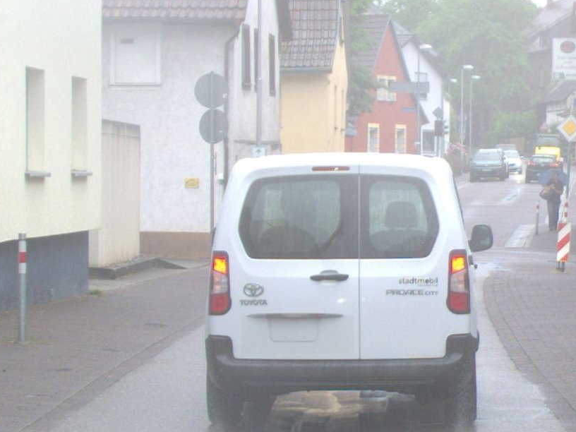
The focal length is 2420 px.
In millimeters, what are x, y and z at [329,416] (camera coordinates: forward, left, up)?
(15031, -256, -1241)

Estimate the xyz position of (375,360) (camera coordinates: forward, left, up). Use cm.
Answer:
(1505, -55, -90)

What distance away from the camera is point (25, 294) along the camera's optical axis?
27.9 meters

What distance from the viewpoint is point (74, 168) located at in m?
30.1

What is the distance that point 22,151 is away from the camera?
88.4ft

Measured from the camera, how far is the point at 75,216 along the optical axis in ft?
99.3

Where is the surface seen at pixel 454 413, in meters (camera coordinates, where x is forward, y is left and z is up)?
(15.37, -1.06, -1.25)

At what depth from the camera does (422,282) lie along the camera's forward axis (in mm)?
15013

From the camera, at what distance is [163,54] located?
51.5 m

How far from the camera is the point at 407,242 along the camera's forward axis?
15039mm

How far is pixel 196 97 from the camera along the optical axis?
2020 inches

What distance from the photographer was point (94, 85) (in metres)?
32.5
